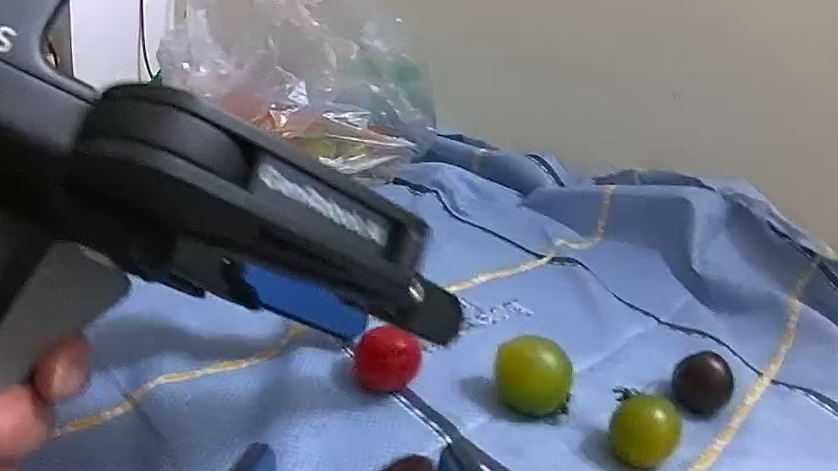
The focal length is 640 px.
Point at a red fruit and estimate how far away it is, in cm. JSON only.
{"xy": [385, 354], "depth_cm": 23.8}
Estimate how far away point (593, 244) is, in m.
0.402
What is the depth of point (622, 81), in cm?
40.7
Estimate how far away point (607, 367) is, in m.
0.273
